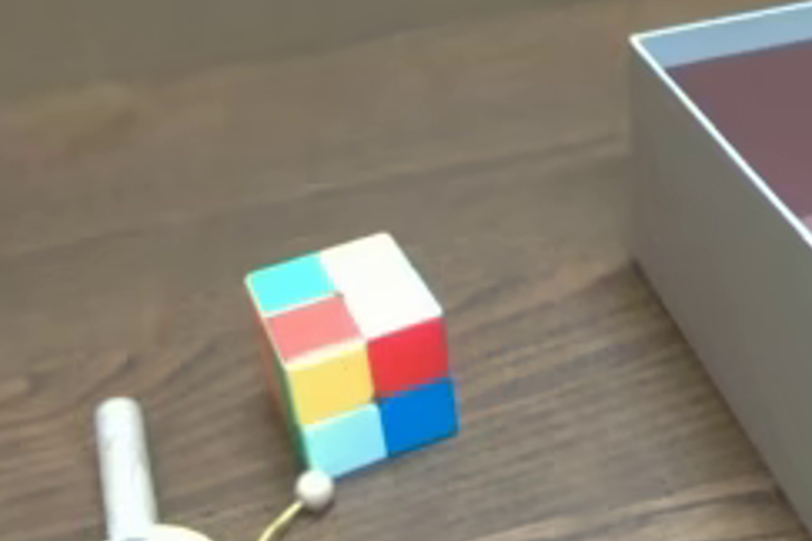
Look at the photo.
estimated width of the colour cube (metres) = 0.050
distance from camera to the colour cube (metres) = 0.326
